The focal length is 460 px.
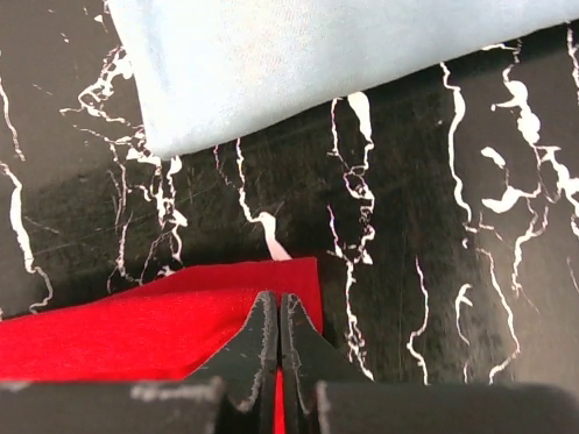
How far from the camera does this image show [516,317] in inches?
8.15

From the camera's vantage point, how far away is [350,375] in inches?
3.30

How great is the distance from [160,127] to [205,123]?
0.023m

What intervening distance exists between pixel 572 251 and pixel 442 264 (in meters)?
0.056

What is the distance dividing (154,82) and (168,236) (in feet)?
0.253

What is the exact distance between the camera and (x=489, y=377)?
209 millimetres

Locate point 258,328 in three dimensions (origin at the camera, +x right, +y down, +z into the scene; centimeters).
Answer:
(-0.8, 2.8, 11.3)

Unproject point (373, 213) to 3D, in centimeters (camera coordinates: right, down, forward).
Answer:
(4.0, -0.1, 21.9)

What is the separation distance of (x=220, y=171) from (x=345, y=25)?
0.091 m

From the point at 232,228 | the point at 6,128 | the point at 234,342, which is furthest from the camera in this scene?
the point at 6,128

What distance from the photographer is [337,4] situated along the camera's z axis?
0.191 m

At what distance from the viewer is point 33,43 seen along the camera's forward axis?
0.836ft

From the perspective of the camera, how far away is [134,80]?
24.3 cm

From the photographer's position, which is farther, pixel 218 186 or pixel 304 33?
pixel 218 186

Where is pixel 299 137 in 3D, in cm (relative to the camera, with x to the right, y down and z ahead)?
(0.5, -3.8, 22.6)

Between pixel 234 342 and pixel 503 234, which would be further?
pixel 503 234

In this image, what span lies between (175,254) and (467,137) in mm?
154

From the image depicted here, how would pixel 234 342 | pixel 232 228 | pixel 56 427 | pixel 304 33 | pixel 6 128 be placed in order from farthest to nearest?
pixel 6 128 → pixel 232 228 → pixel 304 33 → pixel 234 342 → pixel 56 427

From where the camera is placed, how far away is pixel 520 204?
20.7cm

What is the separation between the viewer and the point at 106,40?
24.6cm

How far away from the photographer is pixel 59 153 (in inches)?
9.89

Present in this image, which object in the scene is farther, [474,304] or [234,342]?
[474,304]

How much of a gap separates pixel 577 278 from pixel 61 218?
0.858 feet
